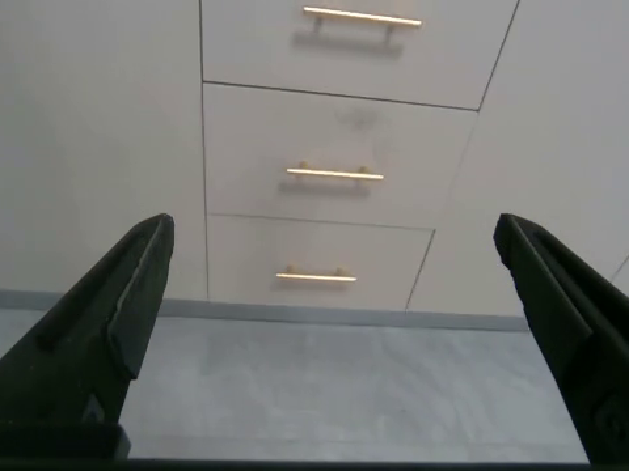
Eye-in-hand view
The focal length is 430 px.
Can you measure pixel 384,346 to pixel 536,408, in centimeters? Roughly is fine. 33 centimeters
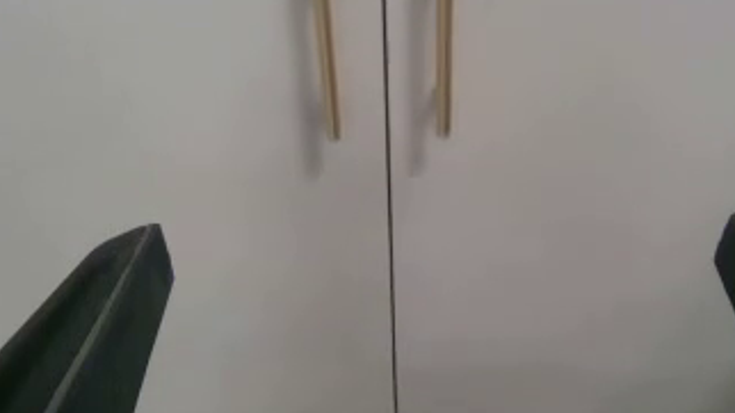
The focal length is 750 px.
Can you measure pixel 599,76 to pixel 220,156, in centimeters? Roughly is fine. 30 centimeters
